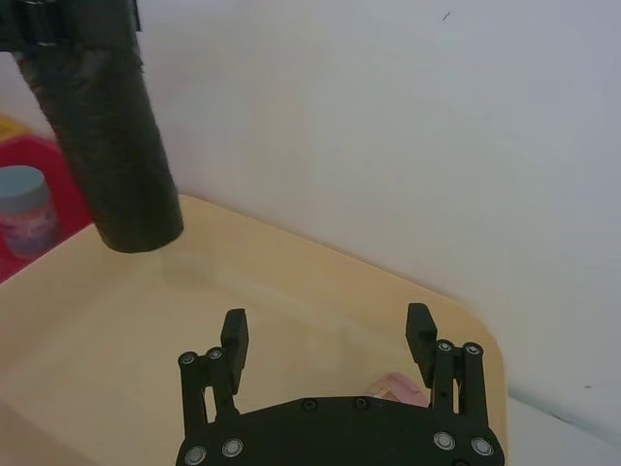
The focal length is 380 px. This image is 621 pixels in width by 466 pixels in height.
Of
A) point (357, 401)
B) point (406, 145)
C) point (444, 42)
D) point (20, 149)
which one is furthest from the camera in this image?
point (20, 149)

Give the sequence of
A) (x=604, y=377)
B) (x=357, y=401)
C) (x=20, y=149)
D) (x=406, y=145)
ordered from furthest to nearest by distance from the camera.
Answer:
(x=20, y=149) → (x=604, y=377) → (x=406, y=145) → (x=357, y=401)

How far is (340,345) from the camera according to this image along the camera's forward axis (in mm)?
354

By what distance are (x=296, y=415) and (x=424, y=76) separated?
8.70 inches

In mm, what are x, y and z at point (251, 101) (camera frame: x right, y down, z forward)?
(-46, -106, 307)

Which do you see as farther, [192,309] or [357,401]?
[192,309]

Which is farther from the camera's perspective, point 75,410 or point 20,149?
point 20,149

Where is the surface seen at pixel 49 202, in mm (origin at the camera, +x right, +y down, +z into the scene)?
(-240, -29, 352)

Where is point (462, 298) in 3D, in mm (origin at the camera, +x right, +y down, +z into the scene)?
(134, 57, 331)

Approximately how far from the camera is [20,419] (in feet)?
0.883

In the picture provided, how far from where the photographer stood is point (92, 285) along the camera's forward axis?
0.334 metres

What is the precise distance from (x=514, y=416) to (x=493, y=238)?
175 millimetres

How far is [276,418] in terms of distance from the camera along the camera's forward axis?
0.352 feet

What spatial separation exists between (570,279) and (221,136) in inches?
11.86

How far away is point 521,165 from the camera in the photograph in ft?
0.830

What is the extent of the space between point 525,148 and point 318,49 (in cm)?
15.3

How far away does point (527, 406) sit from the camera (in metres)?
0.350

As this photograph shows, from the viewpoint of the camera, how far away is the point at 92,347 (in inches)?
12.60

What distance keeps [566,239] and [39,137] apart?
0.516m

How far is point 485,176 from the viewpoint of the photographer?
266 millimetres

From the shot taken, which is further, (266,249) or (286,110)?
(266,249)

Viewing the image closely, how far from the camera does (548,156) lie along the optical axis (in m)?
0.243
